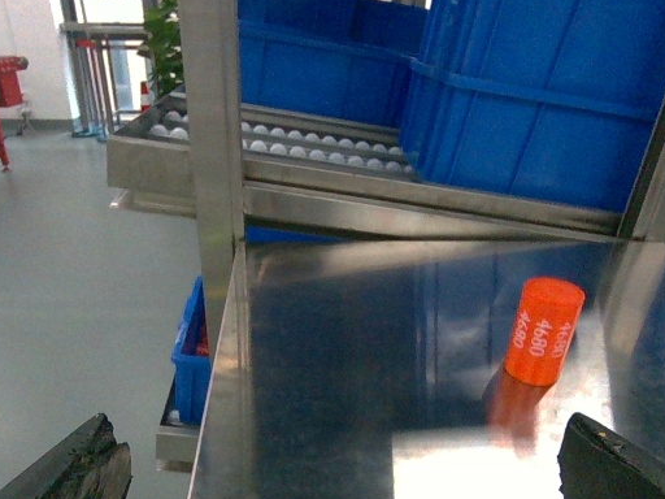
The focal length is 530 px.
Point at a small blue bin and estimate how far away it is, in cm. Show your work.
Pixel: (308, 63)
Opposite edges: (311, 114), (326, 40)
Size in the image = sqrt((326 - 311)^2 + (114 - 40)^2) = 76 px
Actual size: about 15.8 cm
Depth = focal length * actual size / size in the image = 530 * 15.8 / 76 = 110.2 cm
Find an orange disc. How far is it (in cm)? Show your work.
Pixel: (551, 300)
Opposite edges: (525, 382), (558, 280)
Size in the image = sqrt((558 - 525)^2 + (382 - 280)^2) = 107 px
Actual size: about 9.1 cm
Depth = focal length * actual size / size in the image = 530 * 9.1 / 107 = 45.1 cm
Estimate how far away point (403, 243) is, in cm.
73.3
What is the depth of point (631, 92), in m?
0.73
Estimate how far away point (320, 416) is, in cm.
41.7
